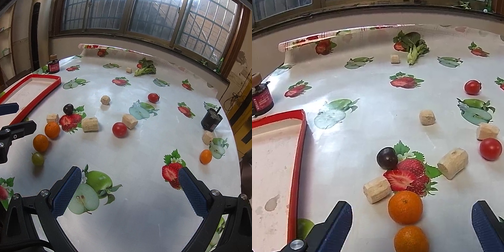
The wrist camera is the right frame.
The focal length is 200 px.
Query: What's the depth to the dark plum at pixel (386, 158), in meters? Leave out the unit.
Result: 0.245
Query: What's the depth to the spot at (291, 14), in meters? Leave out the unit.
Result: 1.305
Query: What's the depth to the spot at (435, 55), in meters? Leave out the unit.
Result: 0.580
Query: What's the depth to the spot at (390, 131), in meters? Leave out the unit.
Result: 0.313
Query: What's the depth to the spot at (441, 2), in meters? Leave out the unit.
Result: 1.186
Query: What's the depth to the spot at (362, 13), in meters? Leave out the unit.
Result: 1.220
